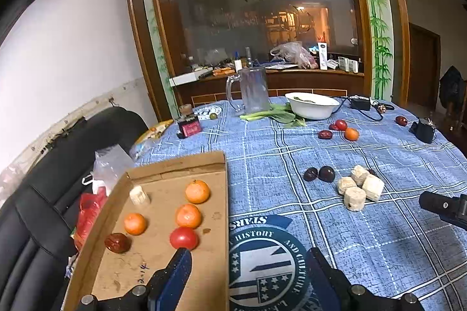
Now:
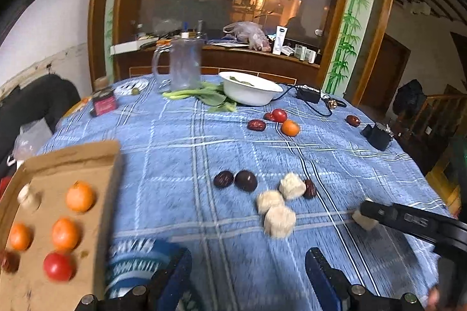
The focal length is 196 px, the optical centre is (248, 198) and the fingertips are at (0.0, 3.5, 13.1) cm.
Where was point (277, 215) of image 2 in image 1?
[352, 192]
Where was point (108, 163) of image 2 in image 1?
[215, 169]
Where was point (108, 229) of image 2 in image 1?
[228, 211]
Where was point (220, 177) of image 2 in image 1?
[308, 172]
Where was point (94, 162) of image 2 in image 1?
[201, 169]
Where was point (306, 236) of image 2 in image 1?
[374, 208]
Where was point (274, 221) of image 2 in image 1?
[351, 196]
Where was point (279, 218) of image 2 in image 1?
[354, 194]
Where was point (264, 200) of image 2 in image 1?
[342, 183]
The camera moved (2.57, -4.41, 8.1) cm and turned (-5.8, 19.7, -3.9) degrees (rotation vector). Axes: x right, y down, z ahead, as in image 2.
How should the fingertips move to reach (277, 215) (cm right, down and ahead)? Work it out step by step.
Match in image 1: (352, 192)
Lens distortion: large, but it has little effect on this depth
Without the rotation = (352, 192) rotated by (5.8, -19.7, 3.9) degrees = (278, 178)
Shift in y = 178 - 215 = -37 px
Pixels from centre = 178 - 198 = -20 px
Depth = (focal length × move down - pixels from centre × move ahead) / shift = (196 × (-4.41) - (-20) × 8.1) / (-37) = (-864.36 - (-162)) / (-37) = -702.36 / (-37) = 19.0 cm
Right of the camera = (x - centre x) × depth / focal length = (277 - 248) × 19.0 / 196 = 2.8 cm
Down from the camera = (y - centre y) × depth / focal length = (215 - 198) × 19.0 / 196 = 1.6 cm
From the fingertips = (right, down, depth) - fingertips = (2.8, 1.6, 19.0) - (0.0, 3.5, 13.1) = (2.8, -1.9, 5.9) cm
If I closed now, would that point be between the fingertips? no
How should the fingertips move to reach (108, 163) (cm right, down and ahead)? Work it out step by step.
Match in image 1: (215, 169)
Lens distortion: too large to triangulate
Estimated depth ≈ 21.4 cm
Right of the camera ≈ -19.3 cm
Down from the camera ≈ -4.8 cm
From the fingertips = (right, down, depth) - fingertips = (-19.3, -4.8, 21.4) - (0.0, 3.5, 13.1) = (-19.3, -8.3, 8.3) cm
If I closed now, would that point be between the fingertips? no
